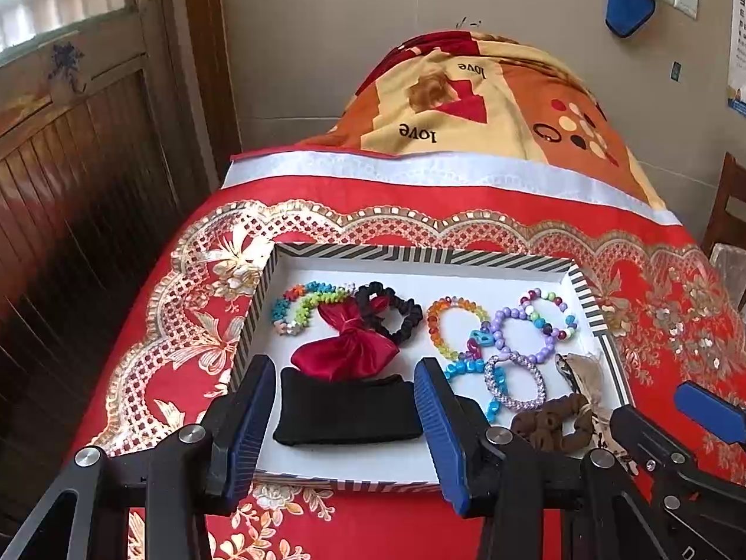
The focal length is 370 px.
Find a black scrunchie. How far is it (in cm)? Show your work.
Pixel: (408, 308)
Edge pixels: (356, 291), (414, 328)
Apparent size = √((414 - 356)² + (328 - 291)²) = 69 px
Physical size ≈ 6.1 cm
Distance = focal length · physical size / apparent size = 370 · 6.1 / 69 = 32.7 cm
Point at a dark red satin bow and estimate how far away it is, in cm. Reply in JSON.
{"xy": [359, 353], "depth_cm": 28.4}
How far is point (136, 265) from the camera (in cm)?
51.9
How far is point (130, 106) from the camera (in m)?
0.437
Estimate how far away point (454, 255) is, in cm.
35.4
